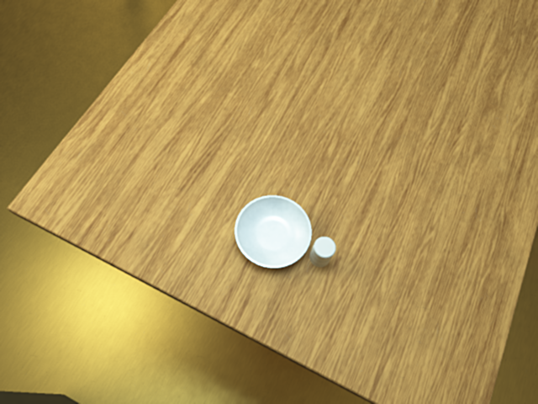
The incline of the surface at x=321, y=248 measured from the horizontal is 1 deg.
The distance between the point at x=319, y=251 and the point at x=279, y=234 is 9.7 cm.
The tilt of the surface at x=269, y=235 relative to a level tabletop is 0 deg.
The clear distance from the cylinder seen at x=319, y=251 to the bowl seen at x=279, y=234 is 0.7 cm.
